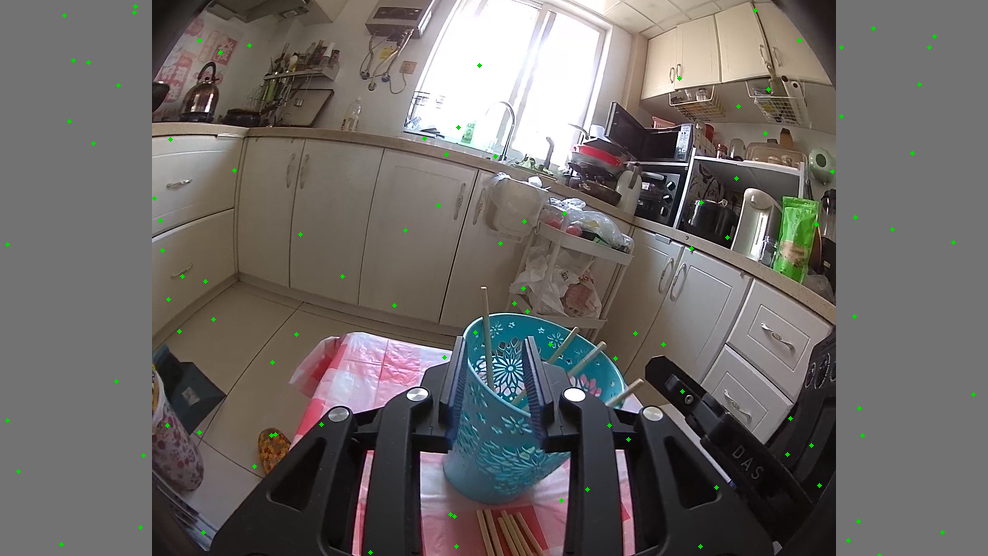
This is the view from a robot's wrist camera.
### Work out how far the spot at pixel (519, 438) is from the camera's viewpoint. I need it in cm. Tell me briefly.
13.9 cm, roughly.

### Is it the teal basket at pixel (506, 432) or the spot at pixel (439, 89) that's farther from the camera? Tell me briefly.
The spot at pixel (439, 89) is the more distant one.

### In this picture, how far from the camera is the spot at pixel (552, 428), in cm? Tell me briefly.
About 6.8 cm.

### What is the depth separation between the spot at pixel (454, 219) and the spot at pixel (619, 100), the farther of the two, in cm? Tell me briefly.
Roughly 38.0 cm.

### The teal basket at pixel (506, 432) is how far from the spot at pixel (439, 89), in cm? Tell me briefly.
Around 167.3 cm.

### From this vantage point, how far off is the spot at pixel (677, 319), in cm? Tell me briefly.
Roughly 80.8 cm from the viewpoint.

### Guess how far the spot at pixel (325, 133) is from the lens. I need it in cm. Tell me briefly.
Looks like 78.9 cm.

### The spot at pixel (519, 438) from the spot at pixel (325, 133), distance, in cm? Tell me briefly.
About 117.2 cm, straight-line.

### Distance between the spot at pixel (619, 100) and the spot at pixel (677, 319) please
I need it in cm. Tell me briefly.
Around 152.4 cm, point to point.

